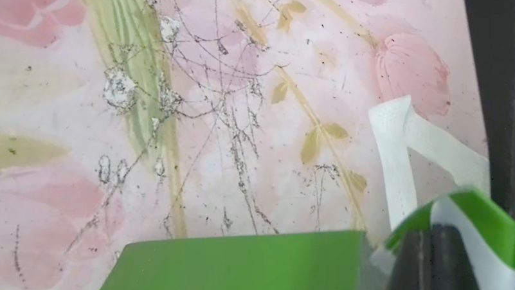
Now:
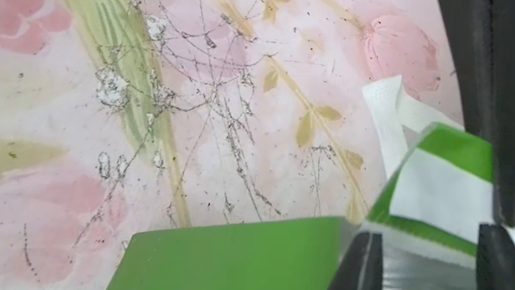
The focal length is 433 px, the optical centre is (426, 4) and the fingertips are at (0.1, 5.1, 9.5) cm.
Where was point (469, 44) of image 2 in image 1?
[507, 113]
